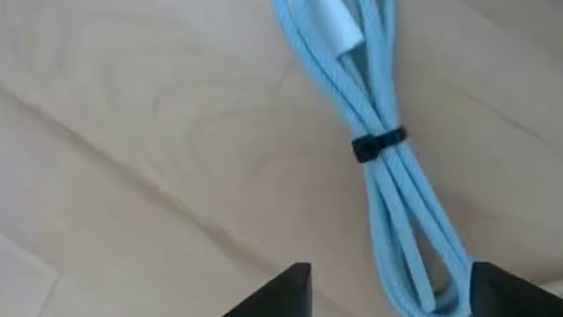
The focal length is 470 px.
What is the depth value of the point at column 348, row 108 (centimeters)? 11.6 cm
How far back from the lens is the point at column 100, row 42 (centimeters)? 15.3 cm
Tell me the distance between the point at column 66, row 22 and the point at column 282, row 95. Measure in centimeters. 7.1 cm
Can you estimate how far the point at column 100, row 42 is from the point at column 30, row 22 (centimeters)? 2.4 cm
What's the distance to the point at column 231, row 245 from the camera position (centimeters)? 15.2 cm
So how far away from us is the point at column 282, row 95 in this picture (centimeters)? 13.9 cm
